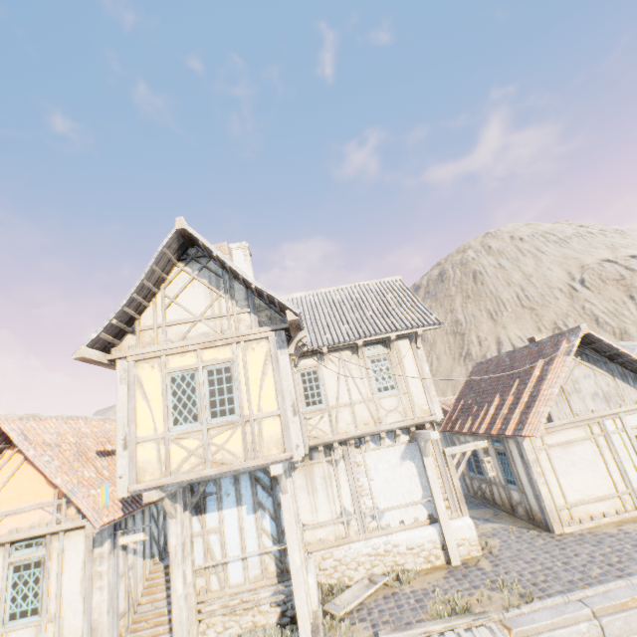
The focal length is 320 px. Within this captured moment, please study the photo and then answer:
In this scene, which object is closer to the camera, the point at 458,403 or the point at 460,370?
the point at 458,403

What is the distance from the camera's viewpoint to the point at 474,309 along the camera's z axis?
67.9 m

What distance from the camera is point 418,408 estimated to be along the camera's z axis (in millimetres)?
10531

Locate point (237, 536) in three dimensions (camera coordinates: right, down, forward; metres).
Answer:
(-2.16, 5.81, 8.47)

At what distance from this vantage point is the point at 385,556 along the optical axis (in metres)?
9.53

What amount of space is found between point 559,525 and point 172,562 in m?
11.2

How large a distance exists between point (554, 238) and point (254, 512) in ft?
310

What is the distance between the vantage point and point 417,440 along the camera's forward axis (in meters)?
10.4

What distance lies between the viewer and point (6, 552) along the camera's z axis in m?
8.06

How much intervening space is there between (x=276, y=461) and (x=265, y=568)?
3.55 meters

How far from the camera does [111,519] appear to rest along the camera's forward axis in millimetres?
7750

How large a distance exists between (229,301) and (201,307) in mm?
718

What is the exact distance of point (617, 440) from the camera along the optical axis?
1077 centimetres

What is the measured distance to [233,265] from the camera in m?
7.67

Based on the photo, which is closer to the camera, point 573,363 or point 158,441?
point 158,441

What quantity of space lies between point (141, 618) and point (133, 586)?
30.7 inches

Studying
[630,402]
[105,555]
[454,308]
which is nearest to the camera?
[105,555]

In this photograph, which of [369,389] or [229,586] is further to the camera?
[369,389]

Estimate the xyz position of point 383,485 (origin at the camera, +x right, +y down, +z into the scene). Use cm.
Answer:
(211, 541, 1033)

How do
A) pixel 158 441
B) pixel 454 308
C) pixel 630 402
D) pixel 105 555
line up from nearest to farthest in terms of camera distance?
pixel 158 441, pixel 105 555, pixel 630 402, pixel 454 308

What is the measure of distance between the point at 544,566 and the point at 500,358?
905cm

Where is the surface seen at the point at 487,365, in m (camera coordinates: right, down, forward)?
(8.72, 2.44, 16.45)

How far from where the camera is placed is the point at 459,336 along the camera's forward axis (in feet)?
210
